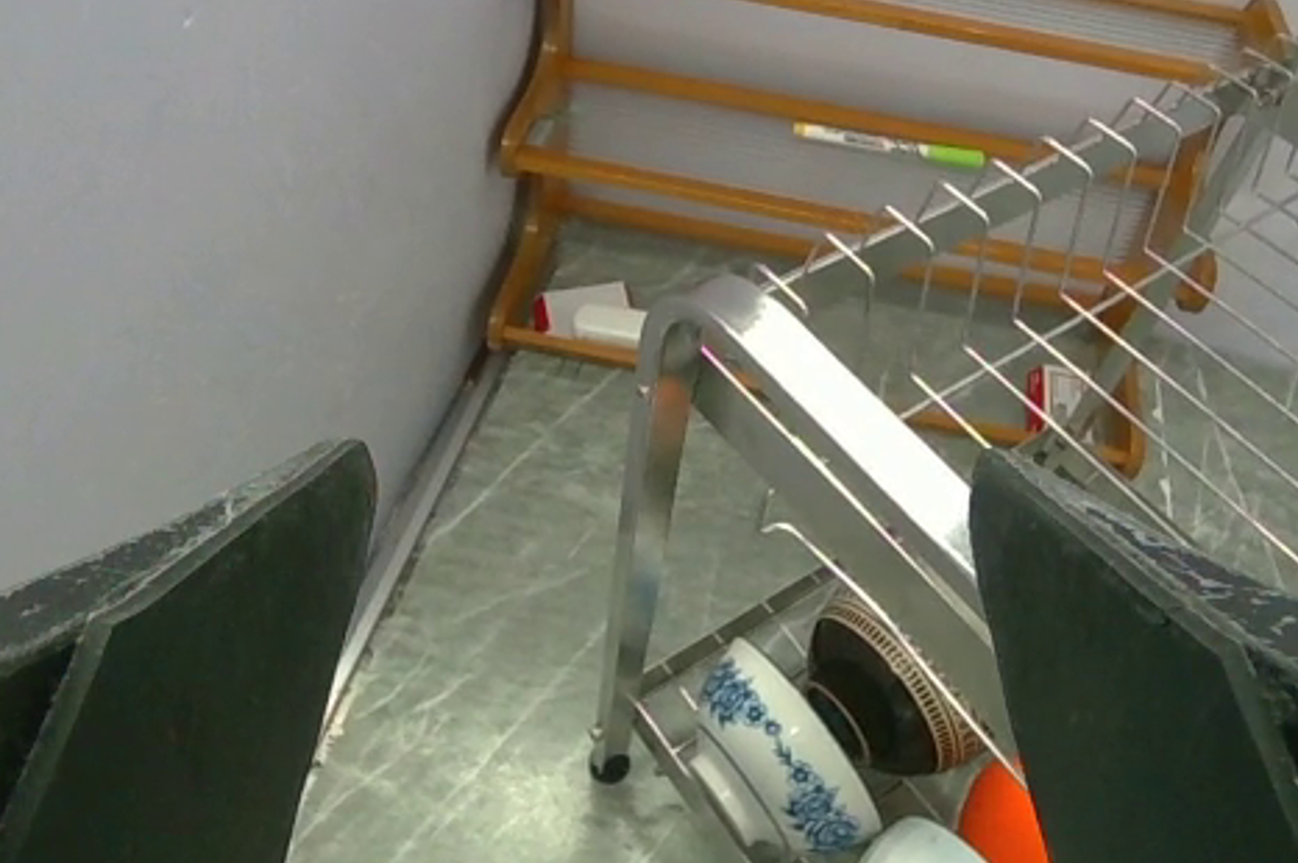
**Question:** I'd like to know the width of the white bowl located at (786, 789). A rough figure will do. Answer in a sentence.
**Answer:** To grasp the white bowl located at (786, 789), the gripper must open about 10 cm.

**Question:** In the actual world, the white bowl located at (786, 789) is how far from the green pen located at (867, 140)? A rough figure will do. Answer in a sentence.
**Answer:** The direct distance between the white bowl located at (786, 789) and the green pen located at (867, 140) works out to 49 cm.

